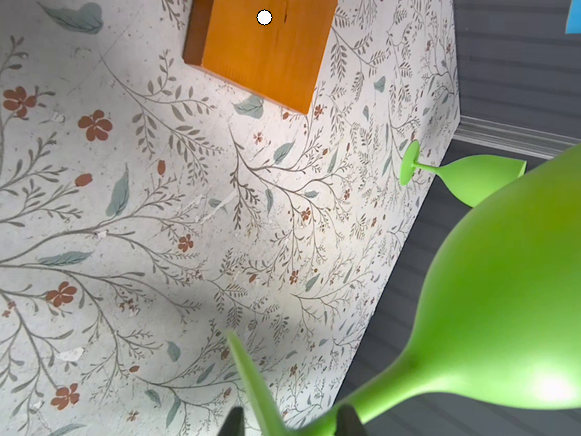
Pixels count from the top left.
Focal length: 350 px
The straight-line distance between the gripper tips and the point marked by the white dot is 22.7 cm.
